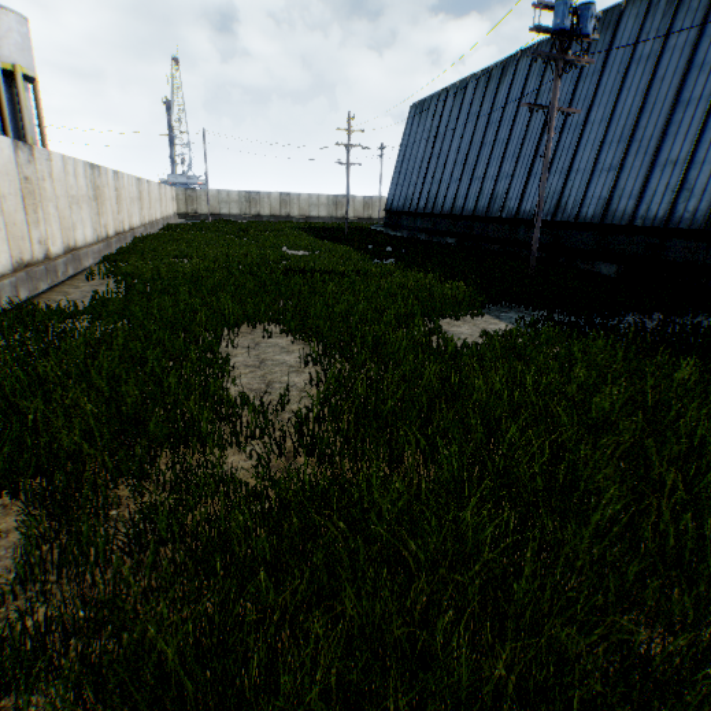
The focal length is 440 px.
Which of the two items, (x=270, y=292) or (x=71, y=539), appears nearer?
(x=71, y=539)

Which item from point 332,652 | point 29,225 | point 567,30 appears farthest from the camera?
point 567,30

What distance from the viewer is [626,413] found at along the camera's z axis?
5.21 metres

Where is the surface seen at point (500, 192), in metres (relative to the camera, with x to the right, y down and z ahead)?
(8.42, -9.49, 24.63)

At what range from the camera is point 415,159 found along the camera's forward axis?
36.3 metres

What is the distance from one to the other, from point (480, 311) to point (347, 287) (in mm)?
3696

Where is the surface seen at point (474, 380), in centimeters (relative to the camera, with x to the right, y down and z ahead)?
(163, 32, 597)

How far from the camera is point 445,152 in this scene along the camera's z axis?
31.4 m

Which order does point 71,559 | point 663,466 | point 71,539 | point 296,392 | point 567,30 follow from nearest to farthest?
1. point 71,559
2. point 71,539
3. point 663,466
4. point 296,392
5. point 567,30

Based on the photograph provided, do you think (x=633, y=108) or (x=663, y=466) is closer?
(x=663, y=466)

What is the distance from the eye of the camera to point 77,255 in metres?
14.4

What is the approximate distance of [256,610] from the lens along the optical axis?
9.13 ft

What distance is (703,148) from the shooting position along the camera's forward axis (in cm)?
1428

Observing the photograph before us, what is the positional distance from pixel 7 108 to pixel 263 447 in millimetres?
29889

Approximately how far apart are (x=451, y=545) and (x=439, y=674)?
828 millimetres

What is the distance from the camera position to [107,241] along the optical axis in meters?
18.4

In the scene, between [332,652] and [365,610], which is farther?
[365,610]

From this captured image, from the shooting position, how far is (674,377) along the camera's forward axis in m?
6.38

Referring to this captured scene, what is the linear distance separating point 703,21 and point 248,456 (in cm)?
2136

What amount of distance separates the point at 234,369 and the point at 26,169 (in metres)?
8.77

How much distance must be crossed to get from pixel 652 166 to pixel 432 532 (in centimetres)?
1881

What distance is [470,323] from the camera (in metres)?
10.2

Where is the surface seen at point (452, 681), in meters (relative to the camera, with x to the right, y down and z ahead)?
(0.50, 1.64, 2.31)
